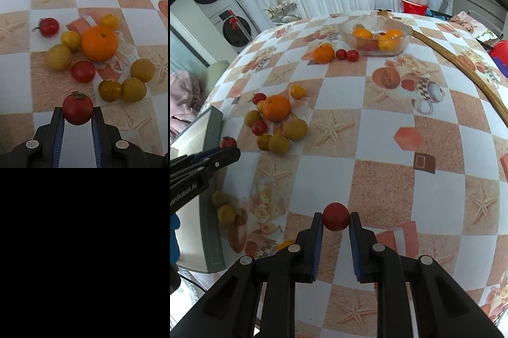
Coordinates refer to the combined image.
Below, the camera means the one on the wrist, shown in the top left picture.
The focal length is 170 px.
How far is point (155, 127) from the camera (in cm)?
15.9
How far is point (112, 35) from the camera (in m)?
0.17
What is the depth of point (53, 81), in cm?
16.9
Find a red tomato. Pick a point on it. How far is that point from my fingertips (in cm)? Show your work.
Where the fingertips would meet: at (77, 112), depth ≈ 13.1 cm
Red tomato: at (78, 107), depth ≈ 10.7 cm
Ahead = object depth - fingertip depth = 10.7 - 13.1 = -2.4 cm
Right of the fingertips ≈ 0.0 cm
Down from the fingertips ≈ -1.0 cm
Total distance = √(ahead² + right² + down²) = √((-2.4)² + 0.0² + (-1.0)²) = 2.6 cm
